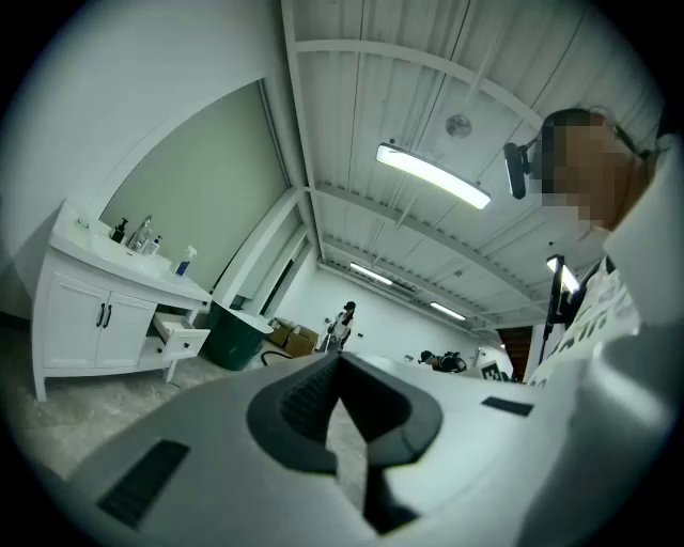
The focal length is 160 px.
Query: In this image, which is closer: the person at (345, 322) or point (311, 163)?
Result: Point (311, 163).
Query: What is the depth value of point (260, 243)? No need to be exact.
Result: 204 centimeters.
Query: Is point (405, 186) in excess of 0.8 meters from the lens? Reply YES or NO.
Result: YES.
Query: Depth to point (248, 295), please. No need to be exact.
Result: 256 centimeters.
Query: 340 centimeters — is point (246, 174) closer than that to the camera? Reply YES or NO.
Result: YES.
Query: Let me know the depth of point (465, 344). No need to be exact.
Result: 422 centimeters.
